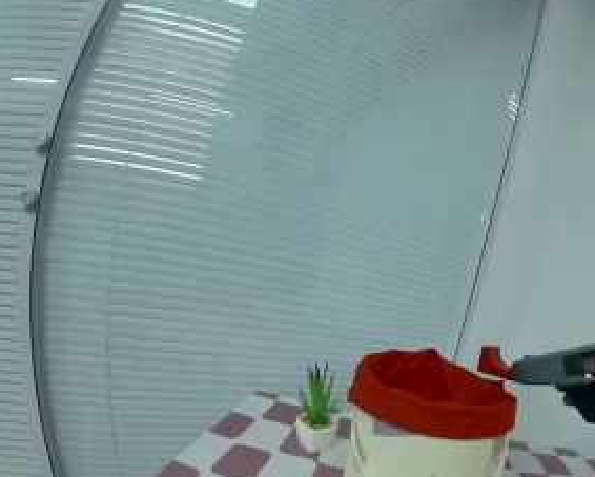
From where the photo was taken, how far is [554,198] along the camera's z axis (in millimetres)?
916

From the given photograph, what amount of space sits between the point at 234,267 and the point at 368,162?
1.306 ft

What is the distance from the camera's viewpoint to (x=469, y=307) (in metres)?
0.845

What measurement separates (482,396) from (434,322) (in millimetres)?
563

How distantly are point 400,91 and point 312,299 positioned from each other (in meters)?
0.575

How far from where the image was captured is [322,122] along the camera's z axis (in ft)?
2.588

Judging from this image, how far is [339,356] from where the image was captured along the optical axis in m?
0.781

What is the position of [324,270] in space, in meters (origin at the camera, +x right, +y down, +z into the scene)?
(0.063, 0.073, 0.783)

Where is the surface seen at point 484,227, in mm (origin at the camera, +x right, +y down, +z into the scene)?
(540, -62, 863)

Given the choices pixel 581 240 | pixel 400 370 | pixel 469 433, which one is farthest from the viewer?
pixel 581 240

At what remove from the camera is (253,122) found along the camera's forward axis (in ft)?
2.495

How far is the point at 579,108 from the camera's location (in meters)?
0.902

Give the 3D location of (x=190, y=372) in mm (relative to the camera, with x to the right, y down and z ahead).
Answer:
(-258, 283, 716)

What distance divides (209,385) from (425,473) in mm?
616

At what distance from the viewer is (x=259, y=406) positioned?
583mm

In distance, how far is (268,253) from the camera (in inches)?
29.94

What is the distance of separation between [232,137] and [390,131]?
14.52 inches

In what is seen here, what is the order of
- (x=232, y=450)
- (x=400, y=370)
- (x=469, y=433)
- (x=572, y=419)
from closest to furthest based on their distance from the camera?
(x=469, y=433) < (x=400, y=370) < (x=232, y=450) < (x=572, y=419)

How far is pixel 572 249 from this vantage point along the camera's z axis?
78.7cm

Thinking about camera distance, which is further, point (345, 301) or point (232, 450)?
point (345, 301)

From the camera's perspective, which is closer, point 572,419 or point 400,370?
point 400,370

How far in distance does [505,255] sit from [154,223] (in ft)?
3.087

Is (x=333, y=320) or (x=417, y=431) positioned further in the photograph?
(x=333, y=320)
